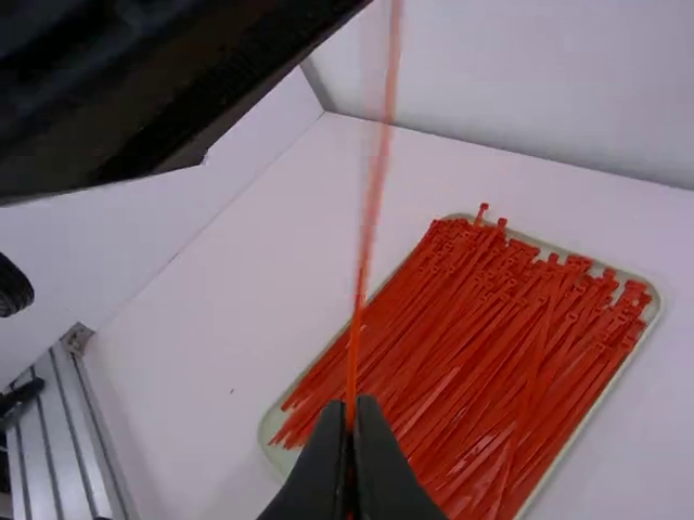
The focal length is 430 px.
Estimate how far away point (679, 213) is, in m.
0.44
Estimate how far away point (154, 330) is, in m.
0.69
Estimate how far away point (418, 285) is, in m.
0.50
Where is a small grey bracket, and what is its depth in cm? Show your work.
Location: (78, 335)
Endpoints: (68, 352), (83, 325)
Size in the image = √((83 − 68)² + (352 − 325)²) = 31 px
True size ≈ 4.9 cm
Depth = focal length × true size / size in the image = 430 × 4.9 / 31 = 68.0 cm
